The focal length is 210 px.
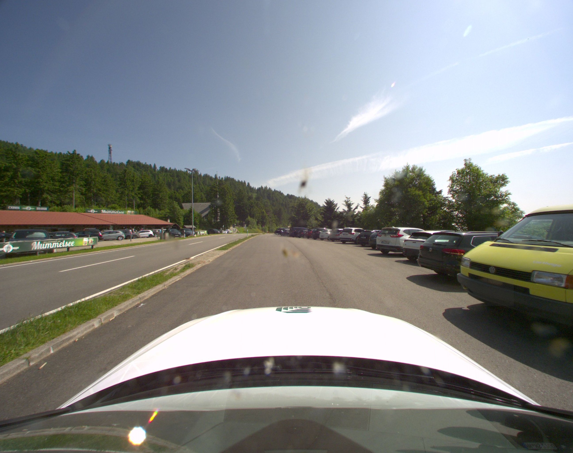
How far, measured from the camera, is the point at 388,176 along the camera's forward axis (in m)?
24.6

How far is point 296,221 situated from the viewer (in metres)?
49.7

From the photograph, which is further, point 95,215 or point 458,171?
point 95,215

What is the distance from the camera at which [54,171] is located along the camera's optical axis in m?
64.8

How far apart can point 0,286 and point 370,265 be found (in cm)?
1138

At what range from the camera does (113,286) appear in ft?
18.1

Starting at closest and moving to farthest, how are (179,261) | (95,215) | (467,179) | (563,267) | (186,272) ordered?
(563,267)
(186,272)
(179,261)
(467,179)
(95,215)

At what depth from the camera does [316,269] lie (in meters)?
7.69

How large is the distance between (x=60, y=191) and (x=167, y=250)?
86.4 metres

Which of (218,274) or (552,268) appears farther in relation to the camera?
(218,274)

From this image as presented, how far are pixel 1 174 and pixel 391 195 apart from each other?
307 ft

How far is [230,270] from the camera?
25.1ft

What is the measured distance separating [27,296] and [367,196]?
136 feet

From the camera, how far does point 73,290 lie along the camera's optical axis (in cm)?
517

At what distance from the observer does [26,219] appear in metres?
42.8

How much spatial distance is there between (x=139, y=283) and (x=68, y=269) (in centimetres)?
535

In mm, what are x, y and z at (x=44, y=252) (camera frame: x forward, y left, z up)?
(12671, 14523, -1564)

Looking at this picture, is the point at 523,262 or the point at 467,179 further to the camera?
the point at 467,179

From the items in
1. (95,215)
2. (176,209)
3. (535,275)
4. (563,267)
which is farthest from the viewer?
(176,209)

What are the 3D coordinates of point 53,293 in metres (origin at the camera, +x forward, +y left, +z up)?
(5.02, 5.54, -1.57)

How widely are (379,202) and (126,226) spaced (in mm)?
63228

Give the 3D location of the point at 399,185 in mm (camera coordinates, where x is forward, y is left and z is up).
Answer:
(23517, -11962, 4321)

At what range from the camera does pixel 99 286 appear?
5490mm
